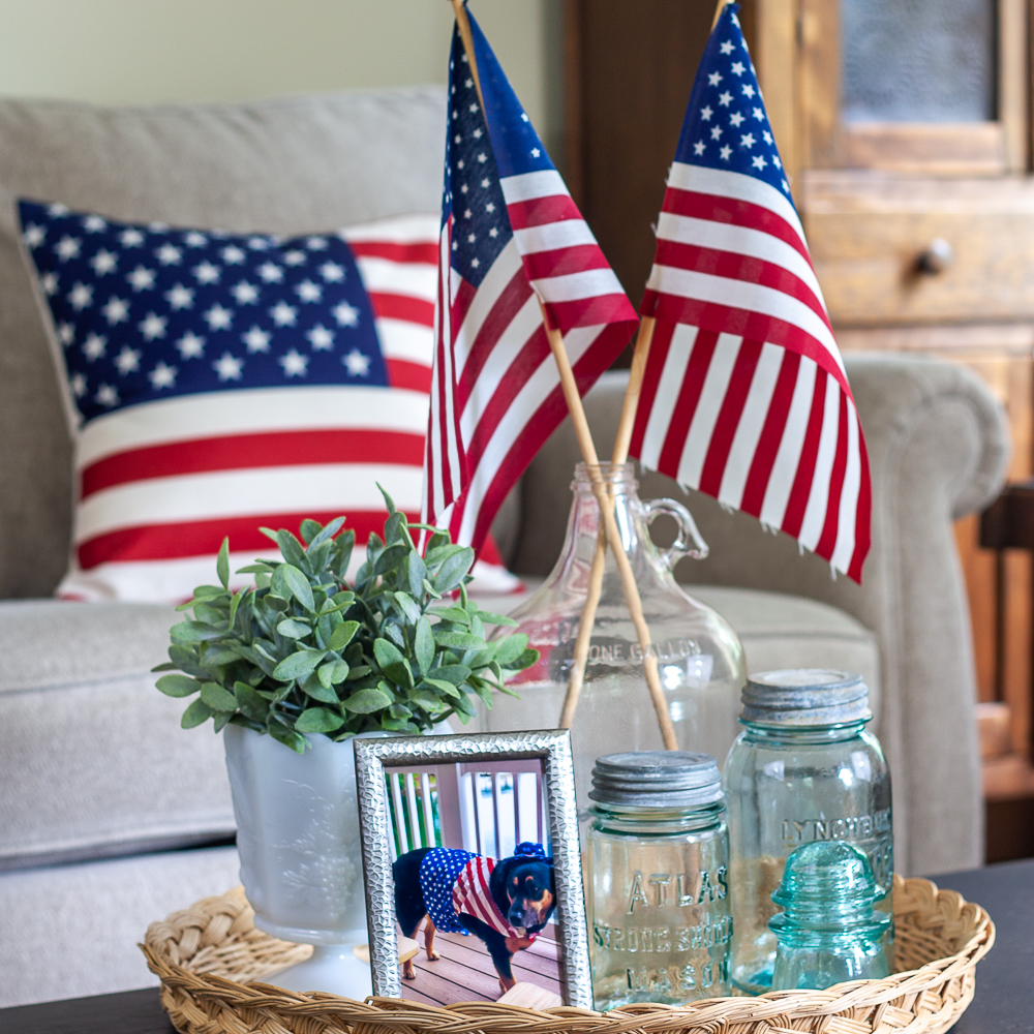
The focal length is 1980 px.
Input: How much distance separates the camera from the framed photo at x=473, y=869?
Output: ~1.11 meters
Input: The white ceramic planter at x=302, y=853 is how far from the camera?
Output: ~1.16 meters
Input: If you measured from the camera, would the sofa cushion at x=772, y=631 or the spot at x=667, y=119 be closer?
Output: The sofa cushion at x=772, y=631
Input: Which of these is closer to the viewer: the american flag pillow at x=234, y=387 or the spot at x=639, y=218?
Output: The american flag pillow at x=234, y=387
